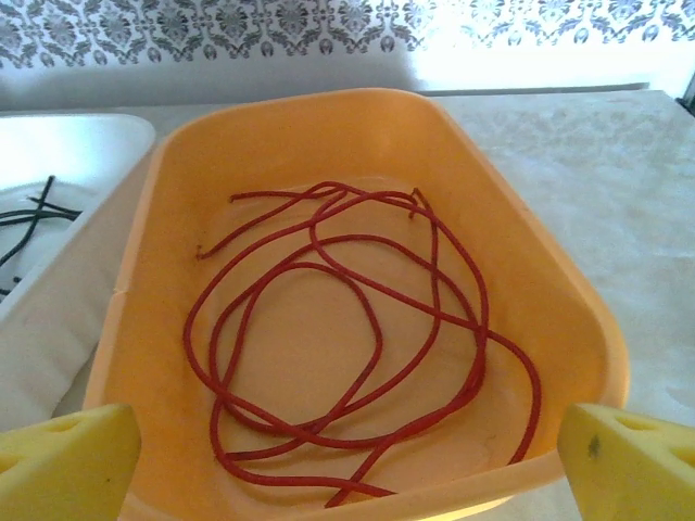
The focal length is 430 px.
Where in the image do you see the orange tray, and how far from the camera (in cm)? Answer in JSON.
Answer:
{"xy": [521, 250], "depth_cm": 18.1}

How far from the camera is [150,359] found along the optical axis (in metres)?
0.170

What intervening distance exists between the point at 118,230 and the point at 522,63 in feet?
1.279

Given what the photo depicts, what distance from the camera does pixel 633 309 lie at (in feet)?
0.704

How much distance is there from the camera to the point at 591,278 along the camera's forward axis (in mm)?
232

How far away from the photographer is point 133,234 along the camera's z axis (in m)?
0.189

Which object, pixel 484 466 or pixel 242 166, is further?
pixel 242 166

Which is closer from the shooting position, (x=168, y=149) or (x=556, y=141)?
(x=168, y=149)

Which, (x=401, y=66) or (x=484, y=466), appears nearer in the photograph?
(x=484, y=466)

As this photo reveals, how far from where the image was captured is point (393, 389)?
188 mm

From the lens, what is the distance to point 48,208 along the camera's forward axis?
0.982 ft

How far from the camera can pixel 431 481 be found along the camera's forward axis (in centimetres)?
15.9

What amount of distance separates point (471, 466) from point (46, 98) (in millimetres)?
558

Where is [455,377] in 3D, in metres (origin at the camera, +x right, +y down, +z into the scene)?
(0.048, 0.050, 0.190)

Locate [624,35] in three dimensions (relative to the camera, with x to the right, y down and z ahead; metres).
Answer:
(0.254, -0.211, 0.388)

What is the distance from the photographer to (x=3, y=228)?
0.292m

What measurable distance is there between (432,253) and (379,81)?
0.264 metres

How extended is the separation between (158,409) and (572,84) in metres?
0.458
